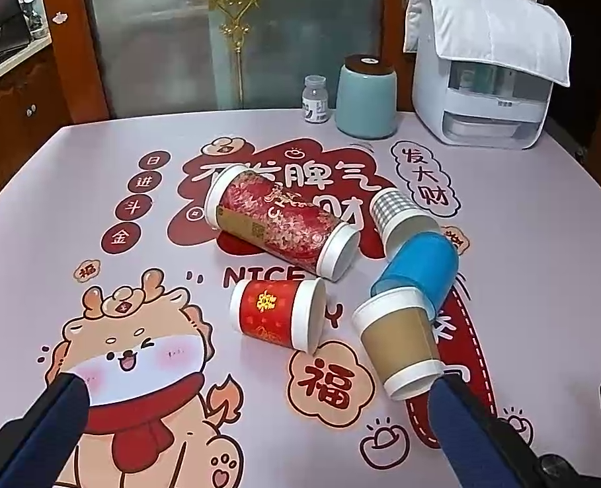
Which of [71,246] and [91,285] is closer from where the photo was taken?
[91,285]

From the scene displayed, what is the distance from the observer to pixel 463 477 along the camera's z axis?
8.7cm

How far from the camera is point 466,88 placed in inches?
25.39

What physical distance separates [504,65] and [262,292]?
564 mm

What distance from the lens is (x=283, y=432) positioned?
1.067 feet

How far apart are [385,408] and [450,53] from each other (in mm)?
540

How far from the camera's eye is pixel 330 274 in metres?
0.431

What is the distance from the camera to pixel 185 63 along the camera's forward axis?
30.97 inches

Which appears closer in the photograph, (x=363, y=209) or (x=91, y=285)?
(x=91, y=285)

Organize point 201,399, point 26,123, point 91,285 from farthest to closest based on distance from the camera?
point 26,123
point 91,285
point 201,399

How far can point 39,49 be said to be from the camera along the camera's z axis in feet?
5.535

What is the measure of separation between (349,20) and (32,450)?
34.12 inches

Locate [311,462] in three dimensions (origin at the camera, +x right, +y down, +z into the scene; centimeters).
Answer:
(1.3, 18.2, 30.6)

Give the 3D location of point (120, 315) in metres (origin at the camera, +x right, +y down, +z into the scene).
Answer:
(-0.198, 0.078, 0.412)

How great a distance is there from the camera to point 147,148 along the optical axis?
69.4 cm

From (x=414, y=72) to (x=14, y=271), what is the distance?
2.587ft

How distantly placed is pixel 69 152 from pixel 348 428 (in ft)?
2.322

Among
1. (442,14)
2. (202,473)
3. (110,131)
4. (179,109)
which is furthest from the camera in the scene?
(179,109)

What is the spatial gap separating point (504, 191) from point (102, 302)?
0.623 m

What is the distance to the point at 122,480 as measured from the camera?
277 mm

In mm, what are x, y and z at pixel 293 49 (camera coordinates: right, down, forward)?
(-7, -410, 790)

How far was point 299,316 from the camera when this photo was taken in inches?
13.68

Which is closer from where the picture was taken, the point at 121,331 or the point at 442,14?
the point at 121,331
